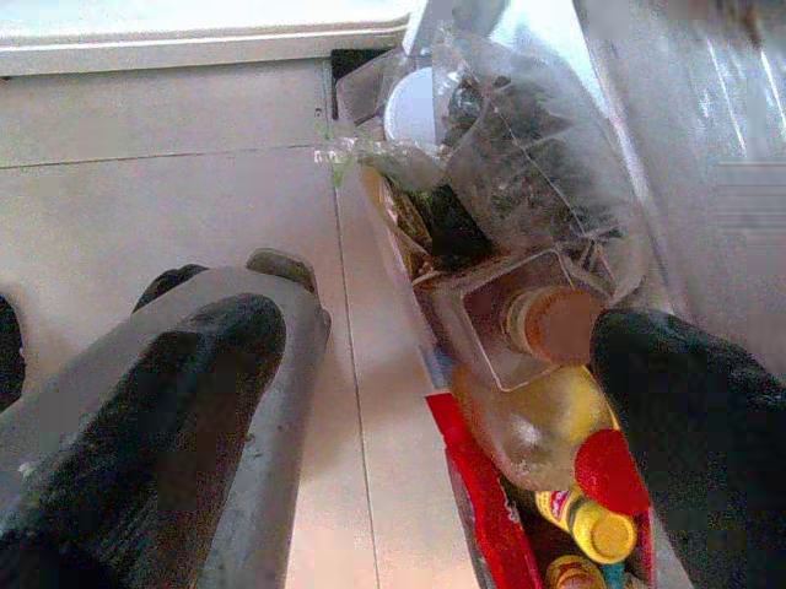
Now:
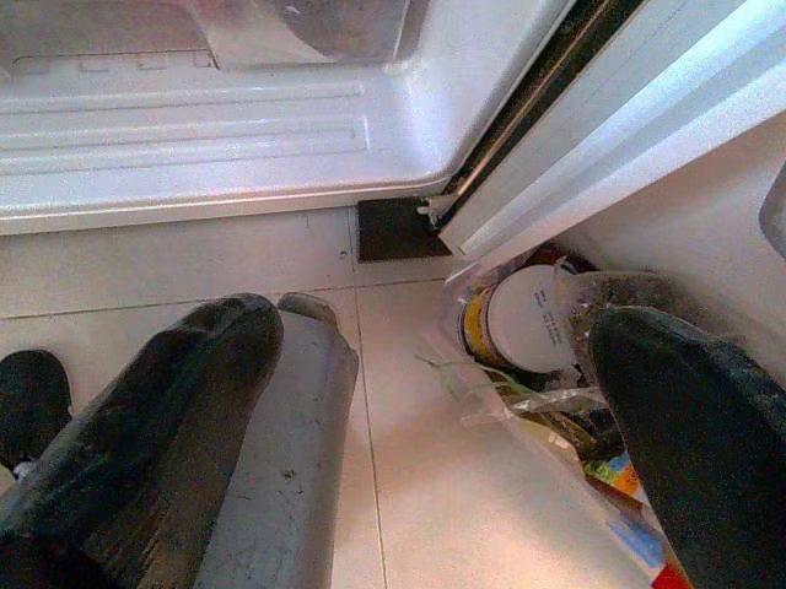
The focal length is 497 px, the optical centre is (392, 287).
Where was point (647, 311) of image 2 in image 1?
on the gripper
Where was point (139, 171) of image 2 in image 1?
[104, 3]
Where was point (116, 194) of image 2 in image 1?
[82, 27]
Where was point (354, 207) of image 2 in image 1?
[328, 58]
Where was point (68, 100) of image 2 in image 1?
out of view
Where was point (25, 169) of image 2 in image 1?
out of view
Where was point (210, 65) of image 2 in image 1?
out of view
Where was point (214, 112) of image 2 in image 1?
out of view
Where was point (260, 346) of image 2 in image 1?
on the gripper
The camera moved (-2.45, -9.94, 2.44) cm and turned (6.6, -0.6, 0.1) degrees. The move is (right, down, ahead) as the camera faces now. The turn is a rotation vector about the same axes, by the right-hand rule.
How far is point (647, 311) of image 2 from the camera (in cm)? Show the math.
Match in image 1: it moves with the camera, so can't triangulate
Estimated depth ≈ 9.0 cm
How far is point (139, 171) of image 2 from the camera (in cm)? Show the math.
Match in image 1: (104, 3)
Lens distortion: small
Without the rotation = (104, 3) rotated by (-6.6, 0.6, -0.1) degrees = (126, 76)
Disparity in y = 76 − 171 = -95 px
Pixels from centre = 76 − 287 = -211 px
Depth = (focal length × move down − pixels from centre × move ahead) / disparity = (497 × (-9.94) − (-211) × 2.44) / (-95) = (-4940.18 − (-514.84)) / (-95) = -4425.34 / (-95) = 46.6 cm
